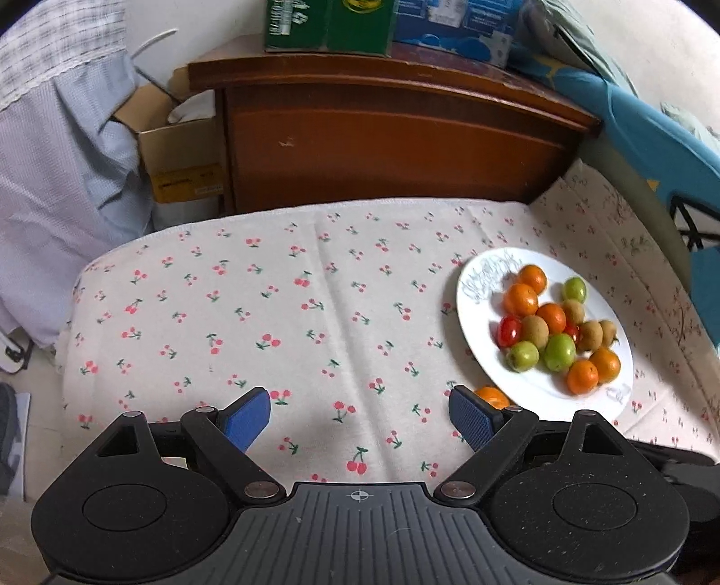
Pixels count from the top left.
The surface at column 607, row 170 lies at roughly 0.328 m from the camera.
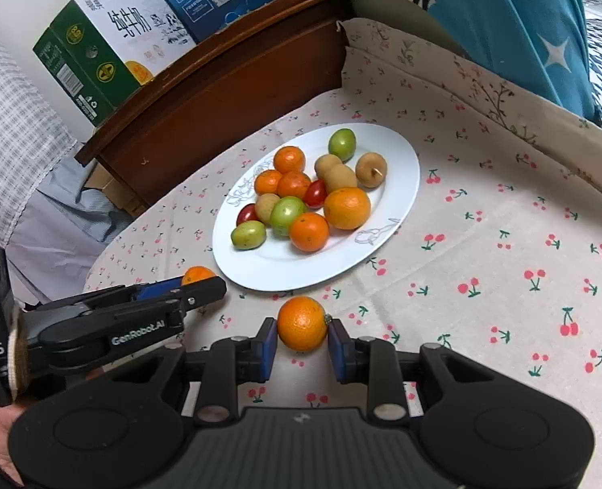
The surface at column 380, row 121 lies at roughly 0.313 m from the camera.
